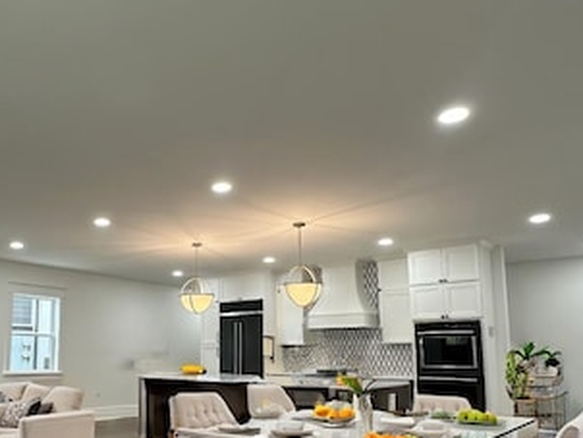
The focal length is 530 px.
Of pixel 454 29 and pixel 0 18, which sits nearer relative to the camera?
pixel 0 18

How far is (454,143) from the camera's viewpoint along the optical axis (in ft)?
13.2

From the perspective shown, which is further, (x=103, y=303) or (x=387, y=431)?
(x=103, y=303)

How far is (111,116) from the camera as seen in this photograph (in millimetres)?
3157

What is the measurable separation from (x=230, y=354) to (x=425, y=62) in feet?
23.3

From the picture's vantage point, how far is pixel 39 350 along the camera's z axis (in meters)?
8.01

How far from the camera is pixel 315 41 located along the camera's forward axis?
106 inches

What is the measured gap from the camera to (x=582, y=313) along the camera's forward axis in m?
8.50

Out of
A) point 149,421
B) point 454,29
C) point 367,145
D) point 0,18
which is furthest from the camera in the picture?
point 149,421

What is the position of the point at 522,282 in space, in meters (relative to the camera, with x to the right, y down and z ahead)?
(3.29, 1.06, 8.94)

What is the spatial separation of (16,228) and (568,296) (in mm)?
7676

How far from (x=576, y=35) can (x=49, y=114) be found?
2.68 m

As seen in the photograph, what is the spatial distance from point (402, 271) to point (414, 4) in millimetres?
6094

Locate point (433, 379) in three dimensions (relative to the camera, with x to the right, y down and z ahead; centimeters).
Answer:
(177, 216, 734)

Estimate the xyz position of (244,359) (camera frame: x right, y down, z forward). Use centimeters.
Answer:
(-86, 246, 894)

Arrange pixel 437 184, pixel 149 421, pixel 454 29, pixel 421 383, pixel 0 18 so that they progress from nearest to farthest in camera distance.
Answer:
pixel 0 18, pixel 454 29, pixel 437 184, pixel 149 421, pixel 421 383

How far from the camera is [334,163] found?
4.22 metres

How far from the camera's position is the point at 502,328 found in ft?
24.8

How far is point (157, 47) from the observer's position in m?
2.55

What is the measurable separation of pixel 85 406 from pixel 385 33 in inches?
313

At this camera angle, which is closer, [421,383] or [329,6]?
[329,6]

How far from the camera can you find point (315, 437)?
248 cm

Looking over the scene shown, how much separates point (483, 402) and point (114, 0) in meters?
6.57
